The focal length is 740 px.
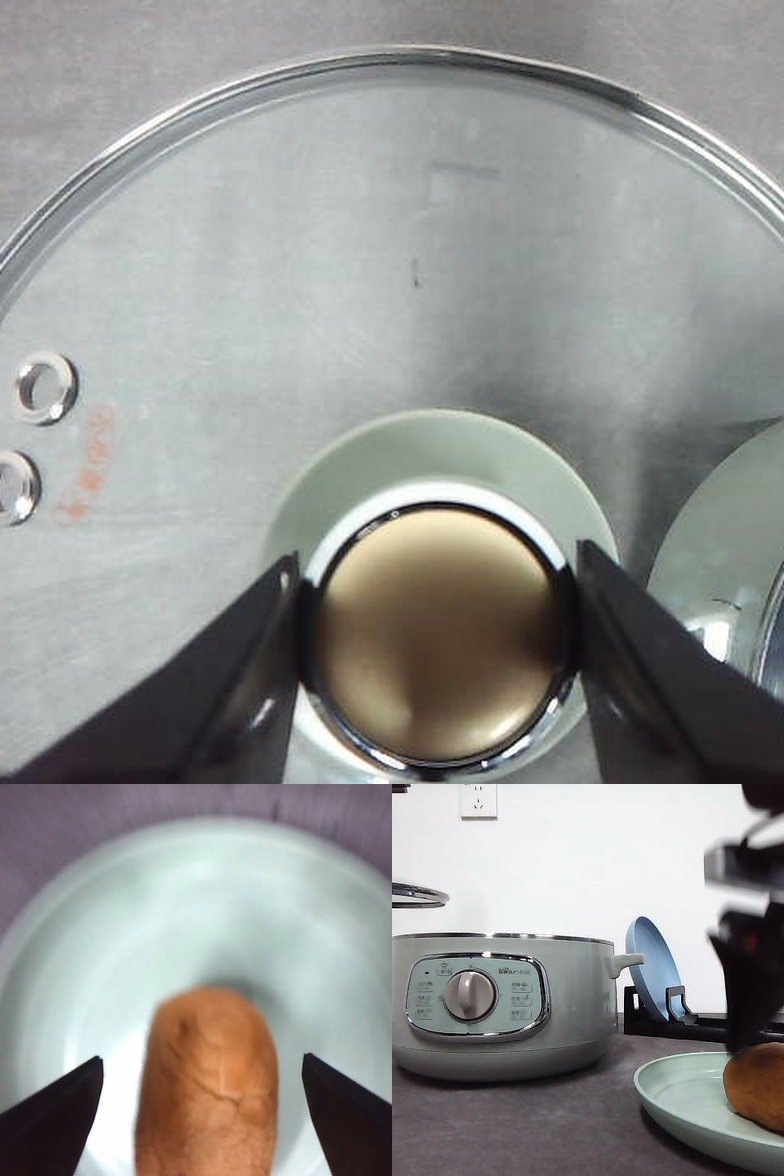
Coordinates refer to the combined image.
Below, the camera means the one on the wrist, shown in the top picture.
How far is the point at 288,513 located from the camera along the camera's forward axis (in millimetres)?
141

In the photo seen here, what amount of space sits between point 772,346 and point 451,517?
0.298 metres

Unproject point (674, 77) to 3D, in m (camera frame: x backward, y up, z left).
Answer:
(-0.400, 0.174, -0.155)

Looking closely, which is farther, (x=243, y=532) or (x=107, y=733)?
(x=243, y=532)

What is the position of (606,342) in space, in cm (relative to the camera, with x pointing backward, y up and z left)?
(-38.8, 2.7, -11.4)

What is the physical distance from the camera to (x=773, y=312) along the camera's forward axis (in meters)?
0.356

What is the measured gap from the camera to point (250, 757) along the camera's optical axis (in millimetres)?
97

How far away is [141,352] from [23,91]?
16.5cm

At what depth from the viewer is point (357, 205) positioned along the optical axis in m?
0.407

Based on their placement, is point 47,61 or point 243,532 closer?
point 243,532

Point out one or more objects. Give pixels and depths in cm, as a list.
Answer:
- lid (397, 294): 39.8 cm

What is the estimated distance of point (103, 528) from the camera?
358 millimetres

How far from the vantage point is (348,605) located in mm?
114

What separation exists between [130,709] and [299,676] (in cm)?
3.8

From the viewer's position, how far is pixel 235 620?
10.2cm

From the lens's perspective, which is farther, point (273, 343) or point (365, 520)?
point (273, 343)

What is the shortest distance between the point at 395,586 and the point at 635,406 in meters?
0.297

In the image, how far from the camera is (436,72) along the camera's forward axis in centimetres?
17.2
